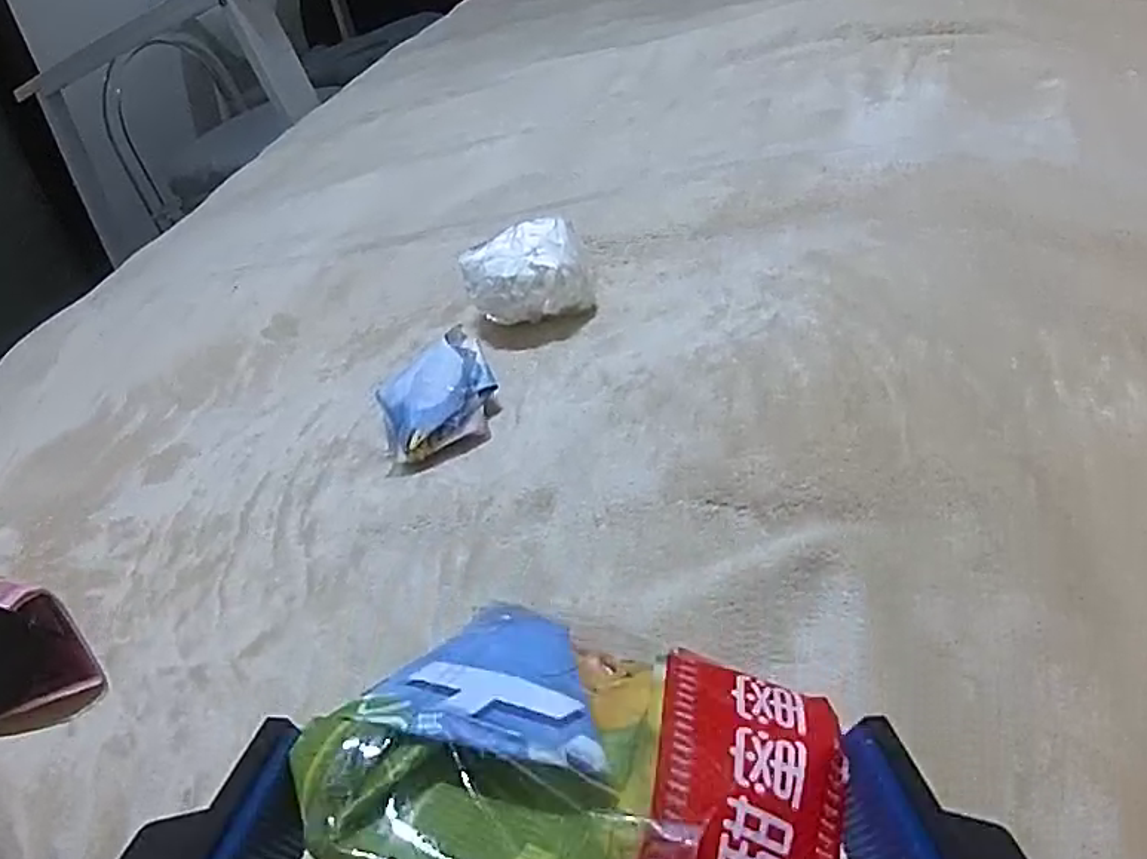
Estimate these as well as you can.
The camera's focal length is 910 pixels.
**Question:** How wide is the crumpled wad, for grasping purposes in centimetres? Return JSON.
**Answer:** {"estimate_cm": 5.5}

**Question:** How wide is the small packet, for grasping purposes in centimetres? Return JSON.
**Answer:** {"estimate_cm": 5.0}

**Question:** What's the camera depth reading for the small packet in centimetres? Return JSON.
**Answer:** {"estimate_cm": 35.4}

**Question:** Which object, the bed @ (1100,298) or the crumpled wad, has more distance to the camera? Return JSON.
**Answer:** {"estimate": "crumpled wad"}

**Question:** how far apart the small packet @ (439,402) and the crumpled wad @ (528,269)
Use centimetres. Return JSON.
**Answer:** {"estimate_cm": 7.9}

